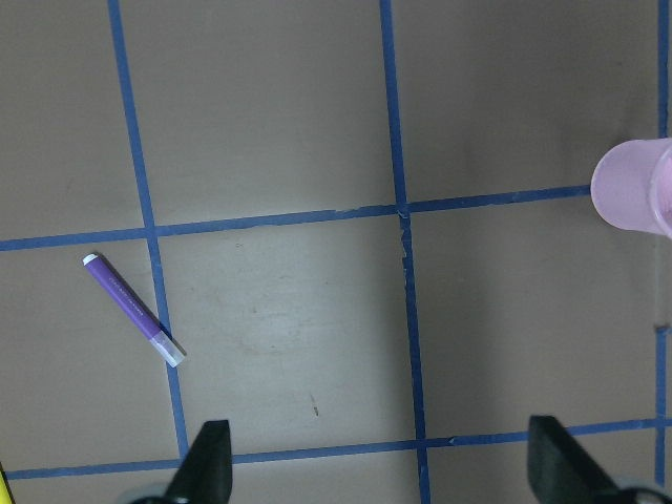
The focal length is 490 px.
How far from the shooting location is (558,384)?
482 mm

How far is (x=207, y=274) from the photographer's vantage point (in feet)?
1.540

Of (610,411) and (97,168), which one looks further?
(610,411)

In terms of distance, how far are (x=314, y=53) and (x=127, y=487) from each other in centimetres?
47.3

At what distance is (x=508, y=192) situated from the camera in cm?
45.4

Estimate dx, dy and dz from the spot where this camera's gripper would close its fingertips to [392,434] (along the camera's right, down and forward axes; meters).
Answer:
(0.041, 0.125, 0.332)

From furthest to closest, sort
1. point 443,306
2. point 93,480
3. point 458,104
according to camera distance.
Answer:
point 93,480, point 443,306, point 458,104

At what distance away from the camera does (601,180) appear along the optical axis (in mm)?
435

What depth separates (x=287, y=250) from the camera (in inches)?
18.30

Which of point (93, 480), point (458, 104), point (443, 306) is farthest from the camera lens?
point (93, 480)

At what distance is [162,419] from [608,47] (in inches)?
21.68

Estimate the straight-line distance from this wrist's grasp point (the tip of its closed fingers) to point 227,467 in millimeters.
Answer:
49

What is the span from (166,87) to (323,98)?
0.144 meters

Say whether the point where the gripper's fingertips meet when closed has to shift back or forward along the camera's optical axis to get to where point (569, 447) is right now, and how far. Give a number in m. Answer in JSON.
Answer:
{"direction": "back", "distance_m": 0.037}

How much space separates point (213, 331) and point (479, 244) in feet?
0.886

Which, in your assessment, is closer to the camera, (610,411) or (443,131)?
(443,131)

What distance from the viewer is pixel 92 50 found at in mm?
439

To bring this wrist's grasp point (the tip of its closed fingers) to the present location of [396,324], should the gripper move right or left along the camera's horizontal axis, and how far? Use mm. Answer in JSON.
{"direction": "right", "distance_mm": 44}

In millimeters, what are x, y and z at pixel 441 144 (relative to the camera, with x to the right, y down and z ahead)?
(94, -101, 448)

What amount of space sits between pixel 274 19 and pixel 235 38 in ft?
0.126

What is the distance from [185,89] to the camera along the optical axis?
44.3 centimetres

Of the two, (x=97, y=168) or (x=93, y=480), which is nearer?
(x=97, y=168)

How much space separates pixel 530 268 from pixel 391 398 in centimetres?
18.6

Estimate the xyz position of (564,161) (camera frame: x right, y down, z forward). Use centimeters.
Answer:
(20.8, -8.6, 44.9)

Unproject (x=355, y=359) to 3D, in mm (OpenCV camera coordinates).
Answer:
(16, 104, 481)

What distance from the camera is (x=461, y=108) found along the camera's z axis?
0.443 metres

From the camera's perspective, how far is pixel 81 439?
1.632ft
